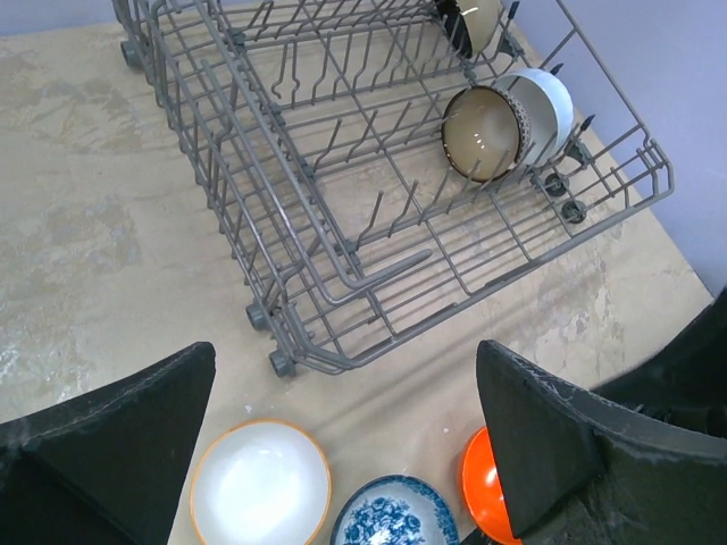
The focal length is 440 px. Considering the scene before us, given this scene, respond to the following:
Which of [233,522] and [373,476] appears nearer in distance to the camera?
[233,522]

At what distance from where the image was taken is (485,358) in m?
0.136

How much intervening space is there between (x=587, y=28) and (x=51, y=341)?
87.6 centimetres

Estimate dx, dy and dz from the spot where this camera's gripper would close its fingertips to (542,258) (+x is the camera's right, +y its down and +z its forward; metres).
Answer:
(0.169, -0.041, 0.260)

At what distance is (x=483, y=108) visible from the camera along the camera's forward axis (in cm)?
51.5

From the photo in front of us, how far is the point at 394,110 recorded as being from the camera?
597mm

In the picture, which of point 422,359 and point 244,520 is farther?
point 422,359

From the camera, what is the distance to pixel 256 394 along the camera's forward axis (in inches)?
16.96

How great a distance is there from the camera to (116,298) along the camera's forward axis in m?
0.418

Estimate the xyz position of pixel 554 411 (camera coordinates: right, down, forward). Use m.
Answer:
(0.037, 0.027, 0.088)

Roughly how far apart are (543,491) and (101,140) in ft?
1.731

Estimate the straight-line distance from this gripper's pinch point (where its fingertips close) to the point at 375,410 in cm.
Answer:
33.7

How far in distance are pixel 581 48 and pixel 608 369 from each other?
548 mm

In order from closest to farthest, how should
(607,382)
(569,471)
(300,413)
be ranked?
(569,471) → (300,413) → (607,382)

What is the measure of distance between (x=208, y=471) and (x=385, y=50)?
56.8 cm

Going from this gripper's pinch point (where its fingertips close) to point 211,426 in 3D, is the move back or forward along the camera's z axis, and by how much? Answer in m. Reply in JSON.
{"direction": "forward", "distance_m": 0.260}

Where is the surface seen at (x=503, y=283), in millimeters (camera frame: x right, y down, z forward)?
(119, 6, 391)

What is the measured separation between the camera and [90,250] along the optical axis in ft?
1.394

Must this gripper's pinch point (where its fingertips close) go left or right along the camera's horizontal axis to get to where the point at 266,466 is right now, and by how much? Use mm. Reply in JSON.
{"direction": "left", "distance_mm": 85}

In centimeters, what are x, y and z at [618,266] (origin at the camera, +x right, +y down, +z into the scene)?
(37.3, -1.5, 65.7)

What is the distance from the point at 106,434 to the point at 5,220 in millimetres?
443

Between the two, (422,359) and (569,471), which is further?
(422,359)

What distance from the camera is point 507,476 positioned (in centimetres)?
11.7

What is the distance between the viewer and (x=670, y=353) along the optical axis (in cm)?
62.6

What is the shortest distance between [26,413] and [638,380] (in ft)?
2.268

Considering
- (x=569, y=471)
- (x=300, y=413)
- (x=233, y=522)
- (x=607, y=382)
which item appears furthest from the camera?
(x=607, y=382)

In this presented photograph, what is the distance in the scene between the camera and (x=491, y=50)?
26.74 inches
